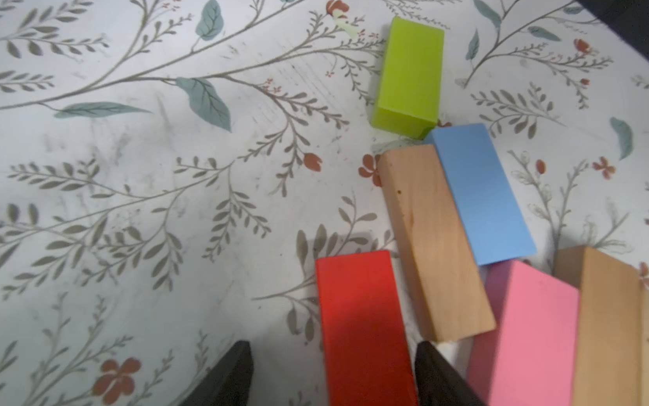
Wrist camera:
Estimate the distance from the camera to the red block located at 362,317. Use millimeters. Answer: 93
The spot at pixel 204,405 vs the spot at pixel 206,150: is the first one nearer the camera? Answer: yep
how far is it the red block located at 362,317 to the spot at pixel 206,150
Use millimeters. Answer: 98
Which of the two, the spot at pixel 439,42 or the spot at pixel 573,402, is further from the camera? Answer: spot at pixel 439,42
